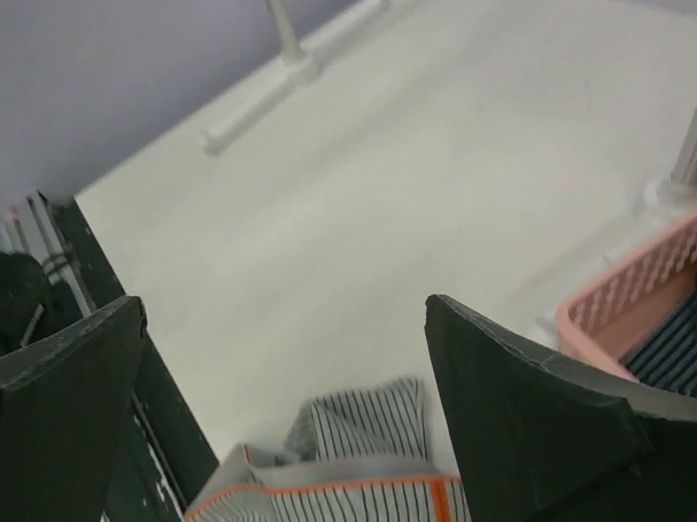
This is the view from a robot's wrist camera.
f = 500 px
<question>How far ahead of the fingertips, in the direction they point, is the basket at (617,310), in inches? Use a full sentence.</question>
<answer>The forward distance from the fingertips along the approach axis to the basket at (617,310) is 4.6 inches.</answer>
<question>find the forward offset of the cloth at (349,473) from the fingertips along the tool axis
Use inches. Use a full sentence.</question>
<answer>The forward distance from the fingertips along the approach axis to the cloth at (349,473) is 0.3 inches.</answer>
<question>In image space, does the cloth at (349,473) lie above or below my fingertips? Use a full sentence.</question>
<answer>The cloth at (349,473) appears below the fingertips in the image.</answer>
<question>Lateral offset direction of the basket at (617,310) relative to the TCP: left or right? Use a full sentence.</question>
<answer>Relative to the end effector, the basket at (617,310) falls on the right.</answer>
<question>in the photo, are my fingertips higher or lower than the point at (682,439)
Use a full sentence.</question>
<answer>In the photo, the fingertips appear higher than the point at (682,439).</answer>
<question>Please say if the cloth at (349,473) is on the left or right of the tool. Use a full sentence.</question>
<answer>The lateral correction needed for the cloth at (349,473) is to the right.</answer>
